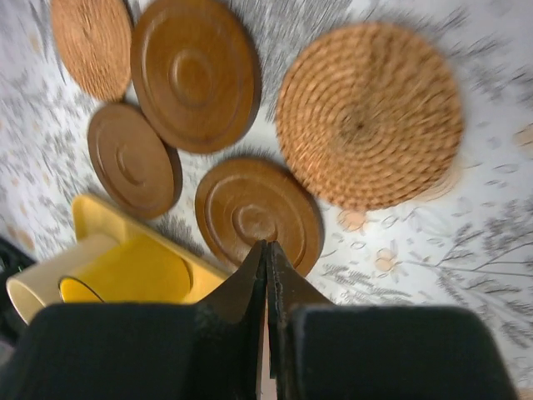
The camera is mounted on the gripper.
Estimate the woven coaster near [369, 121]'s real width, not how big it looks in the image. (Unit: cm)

approx. 10.4 centimetres

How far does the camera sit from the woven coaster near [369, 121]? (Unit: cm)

approx. 18.4 centimetres

